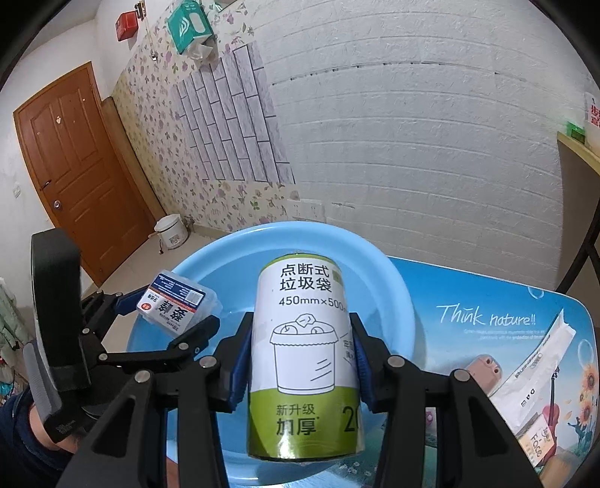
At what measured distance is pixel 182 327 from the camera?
0.158 metres

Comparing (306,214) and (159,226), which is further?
(159,226)

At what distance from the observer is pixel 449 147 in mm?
471

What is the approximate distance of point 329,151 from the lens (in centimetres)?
70.0

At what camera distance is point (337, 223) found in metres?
0.899

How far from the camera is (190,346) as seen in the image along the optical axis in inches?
5.48

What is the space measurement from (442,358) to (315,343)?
19.4 cm

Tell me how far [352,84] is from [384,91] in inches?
3.71

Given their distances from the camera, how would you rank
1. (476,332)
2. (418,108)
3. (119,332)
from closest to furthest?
(476,332), (418,108), (119,332)

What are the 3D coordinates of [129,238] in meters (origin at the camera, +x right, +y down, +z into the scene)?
(-1.681, -0.182, 1.780)

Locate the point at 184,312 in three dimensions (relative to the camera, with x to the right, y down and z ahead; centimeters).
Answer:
(-9.6, 4.5, 16.6)

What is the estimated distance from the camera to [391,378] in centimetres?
6.6

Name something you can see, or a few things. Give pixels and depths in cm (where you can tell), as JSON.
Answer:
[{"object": "small box", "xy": [540, 443]}, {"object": "brown door", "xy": [82, 169]}, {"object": "white packet", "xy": [536, 360]}, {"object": "blue printed cover", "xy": [487, 300], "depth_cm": 21.9}, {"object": "tan case", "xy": [483, 370]}]

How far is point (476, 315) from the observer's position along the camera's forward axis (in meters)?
0.211

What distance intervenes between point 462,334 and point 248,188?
1040mm

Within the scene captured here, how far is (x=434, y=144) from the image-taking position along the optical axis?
1.620ft

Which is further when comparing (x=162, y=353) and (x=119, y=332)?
(x=119, y=332)

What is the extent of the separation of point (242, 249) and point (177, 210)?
5.872 feet
